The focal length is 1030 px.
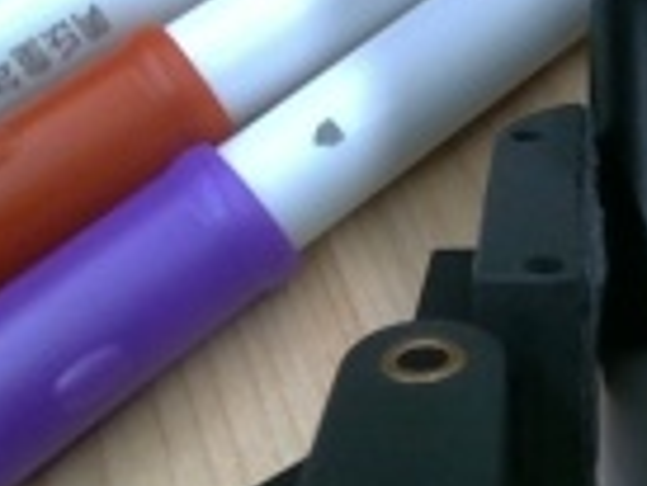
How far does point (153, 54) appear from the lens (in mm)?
119

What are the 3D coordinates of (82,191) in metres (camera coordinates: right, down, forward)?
(-0.025, -0.006, 0.119)

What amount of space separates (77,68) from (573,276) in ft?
0.248

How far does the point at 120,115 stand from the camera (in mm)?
119

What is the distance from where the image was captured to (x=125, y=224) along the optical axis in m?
0.113

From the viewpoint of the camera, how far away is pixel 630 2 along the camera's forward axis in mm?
94

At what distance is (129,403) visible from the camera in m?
0.122

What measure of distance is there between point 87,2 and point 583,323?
80mm

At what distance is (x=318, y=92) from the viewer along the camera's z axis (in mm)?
114

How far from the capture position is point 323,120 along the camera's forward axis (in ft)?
0.369

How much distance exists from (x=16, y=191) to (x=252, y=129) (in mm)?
25

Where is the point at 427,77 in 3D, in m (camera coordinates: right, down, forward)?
(0.011, -0.018, 0.113)

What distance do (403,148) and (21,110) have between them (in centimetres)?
4.1

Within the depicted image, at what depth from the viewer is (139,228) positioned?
0.370 ft

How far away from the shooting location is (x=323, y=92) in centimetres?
11.4

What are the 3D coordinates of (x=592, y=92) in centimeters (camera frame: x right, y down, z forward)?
(2.7, -1.5, 10.0)

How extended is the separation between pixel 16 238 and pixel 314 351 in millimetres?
33
